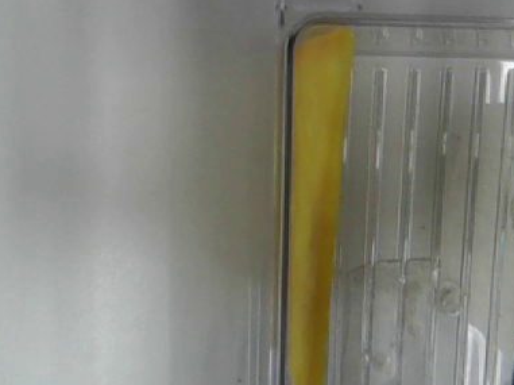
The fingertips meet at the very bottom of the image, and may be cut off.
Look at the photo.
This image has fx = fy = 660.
Relative to where the gripper currently aims, the cheese slice seen at (x=325, y=52) lies 0.7in right and 2.1in up.
Along the tool axis, the cheese slice seen at (x=325, y=52) sits beyond the tool tip by 1.8in.
